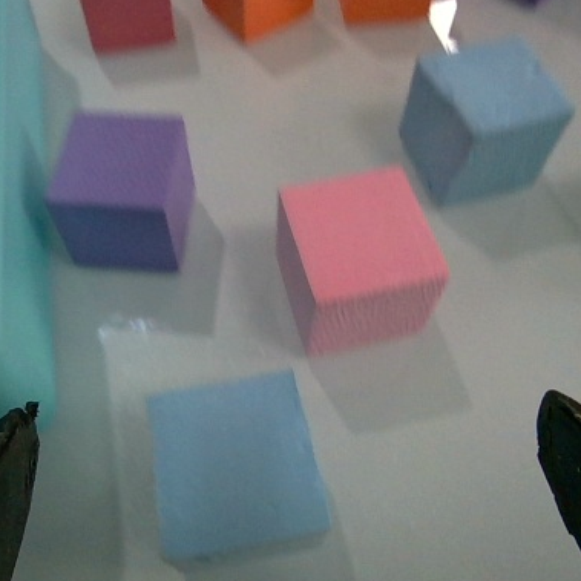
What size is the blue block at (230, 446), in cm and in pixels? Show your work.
Physical size: about 5.9 cm
Opposite edges: (218, 383), (249, 545)
Size in pixels = sqrt((249 - 218)^2 + (545 - 383)^2) = 165 px
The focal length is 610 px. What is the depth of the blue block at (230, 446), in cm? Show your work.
Distance = focal length * physical size / size in pixels = 610 * 5.9 / 165 = 21.8 cm
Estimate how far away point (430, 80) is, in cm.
31.9
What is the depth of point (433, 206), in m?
0.350
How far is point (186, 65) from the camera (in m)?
0.426
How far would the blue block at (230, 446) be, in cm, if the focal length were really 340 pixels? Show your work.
Distance = focal length * physical size / size in pixels = 340 * 5.9 / 165 = 12.2 cm
